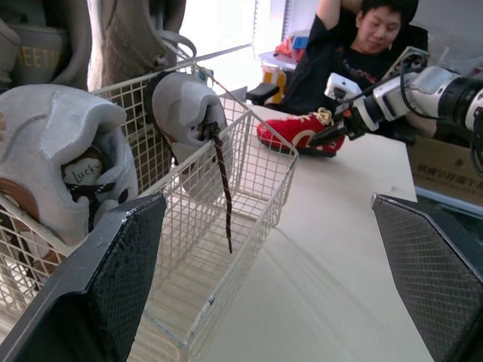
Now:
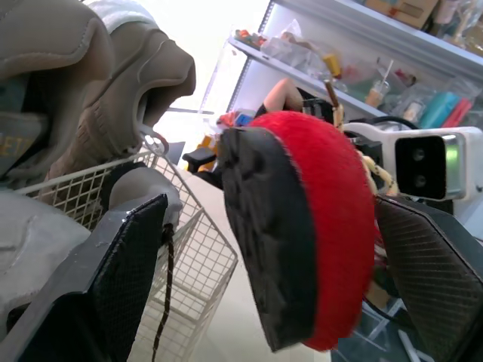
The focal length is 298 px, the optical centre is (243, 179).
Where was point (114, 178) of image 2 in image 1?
[151, 89]
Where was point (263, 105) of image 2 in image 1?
[316, 17]
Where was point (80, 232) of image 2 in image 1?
[98, 100]
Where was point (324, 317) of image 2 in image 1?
moved
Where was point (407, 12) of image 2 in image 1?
out of view
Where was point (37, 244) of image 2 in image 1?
[62, 110]
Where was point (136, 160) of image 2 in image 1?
[168, 71]
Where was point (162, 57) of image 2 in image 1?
out of view
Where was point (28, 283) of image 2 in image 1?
[62, 139]
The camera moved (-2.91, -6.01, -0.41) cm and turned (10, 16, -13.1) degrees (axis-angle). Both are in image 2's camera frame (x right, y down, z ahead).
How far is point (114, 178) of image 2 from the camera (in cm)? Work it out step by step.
Same point in image 1: (151, 89)
Lens distortion: small
Without the rotation = (151, 89) rotated by (-10, -16, 13.1) degrees = (76, 106)
Disparity in y = 106 - 178 = -72 px
Pixels from centre = 106 - 179 = -73 px
Depth = (focal length * move down - pixels from centre * move ahead) / disparity = (298 * (-6.01) - (-73) * (-0.41)) / (-72) = (-1790.98 - 29.93) / (-72) = -1820.91 / (-72) = 25.3 cm
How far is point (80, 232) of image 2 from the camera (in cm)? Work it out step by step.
Same point in image 1: (98, 100)
Lens distortion: small
Without the rotation = (98, 100) rotated by (-10, -16, 13.1) degrees = (7, 99)
Disparity in y = 99 - 232 = -133 px
Pixels from centre = 99 - 179 = -80 px
Depth = (focal length * move down - pixels from centre * move ahead) / disparity = (298 * (-6.01) - (-80) * (-0.41)) / (-133) = (-1790.98 - 32.8) / (-133) = -1823.78 / (-133) = 13.7 cm
